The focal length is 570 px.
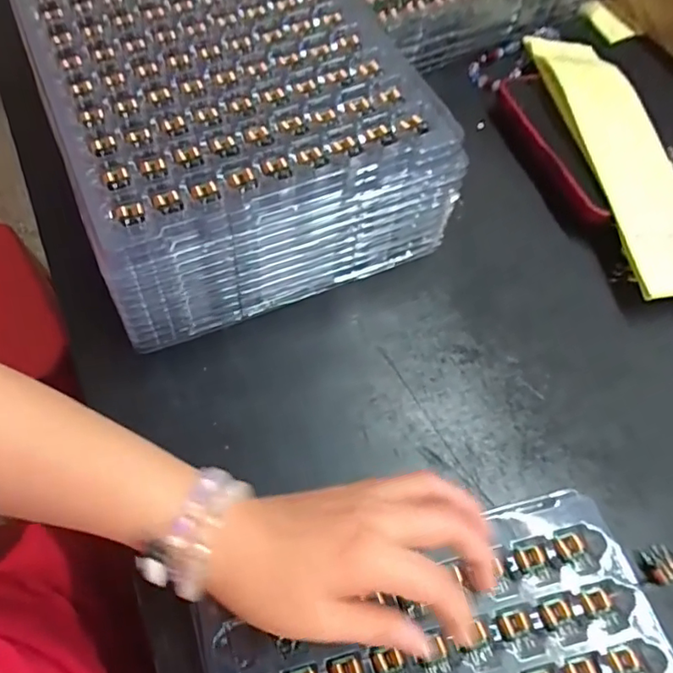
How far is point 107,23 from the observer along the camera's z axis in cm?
43.3

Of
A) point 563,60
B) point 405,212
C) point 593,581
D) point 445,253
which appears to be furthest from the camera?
point 563,60

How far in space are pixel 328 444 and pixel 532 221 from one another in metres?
0.25

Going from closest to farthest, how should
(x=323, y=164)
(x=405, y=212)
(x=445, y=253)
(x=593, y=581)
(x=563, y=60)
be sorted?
1. (x=593, y=581)
2. (x=323, y=164)
3. (x=405, y=212)
4. (x=445, y=253)
5. (x=563, y=60)

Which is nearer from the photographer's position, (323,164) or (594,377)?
(323,164)

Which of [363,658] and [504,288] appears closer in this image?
[363,658]

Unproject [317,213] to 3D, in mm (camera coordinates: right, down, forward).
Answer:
(-15, -75, 367)

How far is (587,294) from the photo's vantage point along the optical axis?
0.45 m

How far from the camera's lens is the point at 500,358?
0.41 metres

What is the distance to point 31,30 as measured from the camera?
41.8 centimetres

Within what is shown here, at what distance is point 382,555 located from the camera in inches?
9.24

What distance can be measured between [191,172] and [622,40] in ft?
1.51

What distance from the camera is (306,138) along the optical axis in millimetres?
381

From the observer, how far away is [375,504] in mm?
259

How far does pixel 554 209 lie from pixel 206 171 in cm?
28.1

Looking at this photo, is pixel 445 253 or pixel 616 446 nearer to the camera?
pixel 616 446

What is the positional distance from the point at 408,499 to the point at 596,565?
0.13 m

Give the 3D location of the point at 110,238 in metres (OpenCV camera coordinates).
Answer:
(-0.133, -0.056, 0.323)

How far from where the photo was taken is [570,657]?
29.9cm

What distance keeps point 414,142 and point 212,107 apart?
0.14 m

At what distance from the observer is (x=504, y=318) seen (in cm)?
42.9

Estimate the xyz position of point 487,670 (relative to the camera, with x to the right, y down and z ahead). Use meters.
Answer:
(0.077, 0.175, 0.292)

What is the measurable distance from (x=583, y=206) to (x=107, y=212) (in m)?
0.35
